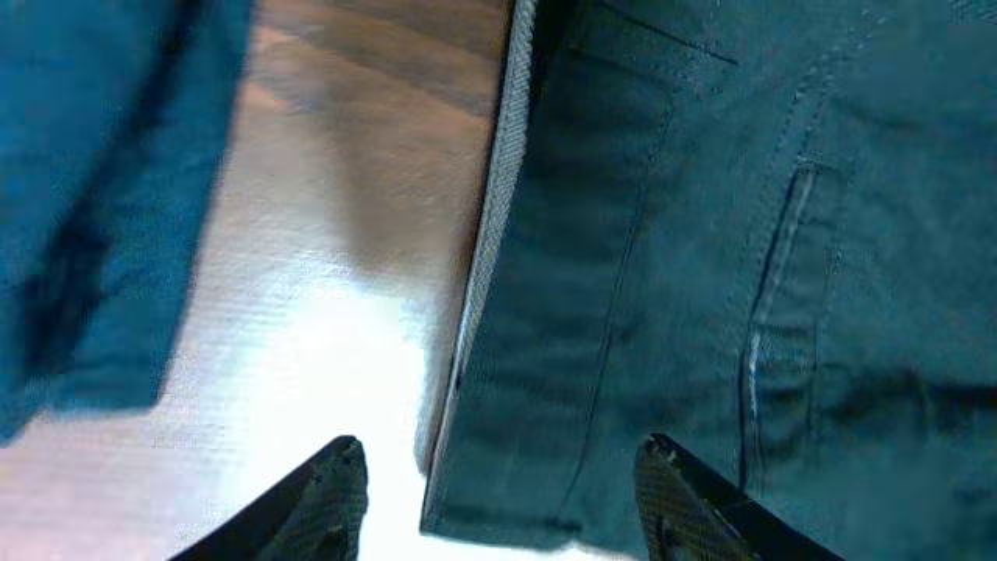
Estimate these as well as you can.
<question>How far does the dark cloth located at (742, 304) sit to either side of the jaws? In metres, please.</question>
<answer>0.087 m right</answer>
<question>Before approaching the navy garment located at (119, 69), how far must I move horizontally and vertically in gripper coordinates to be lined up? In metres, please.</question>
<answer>0.082 m left; 0.066 m up</answer>
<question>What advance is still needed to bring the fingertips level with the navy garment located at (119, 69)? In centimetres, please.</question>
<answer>Approximately 4.7 cm</answer>
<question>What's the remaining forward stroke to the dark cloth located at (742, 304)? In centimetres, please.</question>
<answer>Approximately 9.0 cm</answer>
